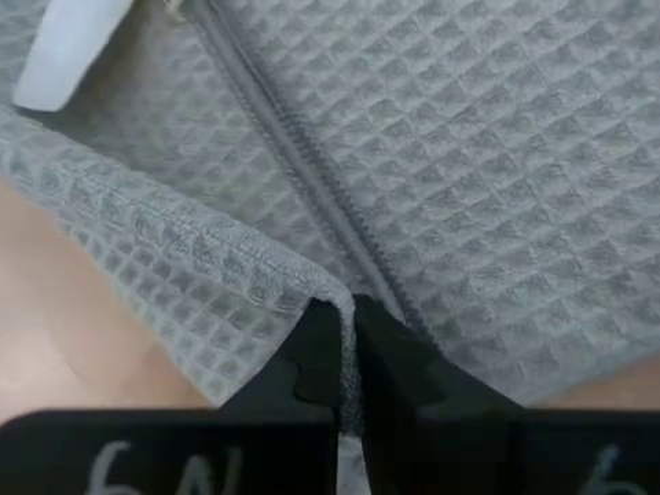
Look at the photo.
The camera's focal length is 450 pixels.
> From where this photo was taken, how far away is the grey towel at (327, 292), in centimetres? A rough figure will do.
Approximately 11 centimeters.
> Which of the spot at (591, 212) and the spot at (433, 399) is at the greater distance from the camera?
The spot at (591, 212).
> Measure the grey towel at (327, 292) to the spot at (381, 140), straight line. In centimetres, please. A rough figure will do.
Approximately 4 centimeters.
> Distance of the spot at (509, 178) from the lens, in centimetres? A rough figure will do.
Approximately 11 centimeters.
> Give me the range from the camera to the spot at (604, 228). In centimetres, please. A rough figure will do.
Approximately 11 centimeters.
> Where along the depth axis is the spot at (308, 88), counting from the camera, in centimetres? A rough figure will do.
Approximately 13 centimeters.
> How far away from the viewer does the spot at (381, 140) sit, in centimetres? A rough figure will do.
Approximately 12 centimeters.
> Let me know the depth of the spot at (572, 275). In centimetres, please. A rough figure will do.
Approximately 11 centimeters.
